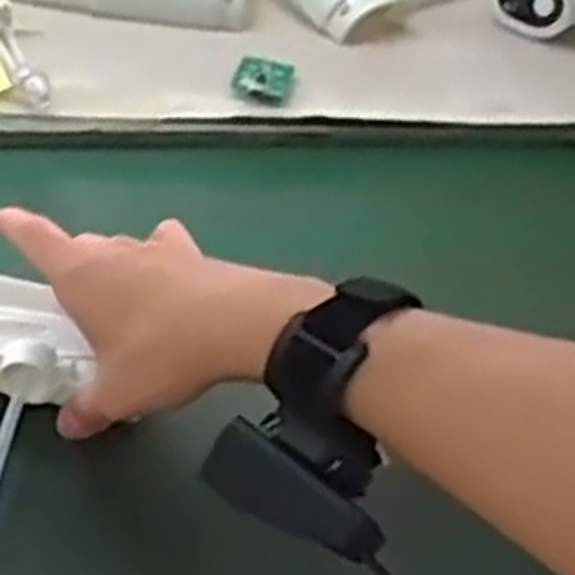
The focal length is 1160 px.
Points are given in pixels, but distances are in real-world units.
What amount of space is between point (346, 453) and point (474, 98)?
16.99 inches

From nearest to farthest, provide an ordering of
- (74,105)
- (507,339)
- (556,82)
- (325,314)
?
(507,339) → (325,314) → (74,105) → (556,82)

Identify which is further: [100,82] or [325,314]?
[100,82]

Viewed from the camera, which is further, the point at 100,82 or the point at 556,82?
the point at 556,82

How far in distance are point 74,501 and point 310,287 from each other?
152 mm

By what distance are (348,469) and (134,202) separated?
0.35 meters

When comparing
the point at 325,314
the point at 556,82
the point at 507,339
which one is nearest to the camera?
the point at 507,339

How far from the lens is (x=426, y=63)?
2.705 ft

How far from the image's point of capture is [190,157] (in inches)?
28.94

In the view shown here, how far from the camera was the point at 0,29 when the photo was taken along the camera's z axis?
73.8 centimetres

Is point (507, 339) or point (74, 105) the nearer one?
point (507, 339)

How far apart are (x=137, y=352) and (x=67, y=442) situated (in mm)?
88

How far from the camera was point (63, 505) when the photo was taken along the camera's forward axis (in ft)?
1.64

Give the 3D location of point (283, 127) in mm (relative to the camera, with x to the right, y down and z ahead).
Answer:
(-4, -98, 736)

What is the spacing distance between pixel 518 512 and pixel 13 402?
246 millimetres

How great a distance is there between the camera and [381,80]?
802 millimetres

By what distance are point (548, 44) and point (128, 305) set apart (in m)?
0.48

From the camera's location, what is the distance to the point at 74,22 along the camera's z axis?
2.525 ft

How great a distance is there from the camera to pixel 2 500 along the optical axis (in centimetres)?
49.3

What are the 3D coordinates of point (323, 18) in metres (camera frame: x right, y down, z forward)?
(0.022, -0.180, 0.823)

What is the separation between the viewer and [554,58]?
0.86m

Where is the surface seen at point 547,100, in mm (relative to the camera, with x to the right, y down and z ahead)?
(172, -124, 836)

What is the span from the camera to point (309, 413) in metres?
0.43
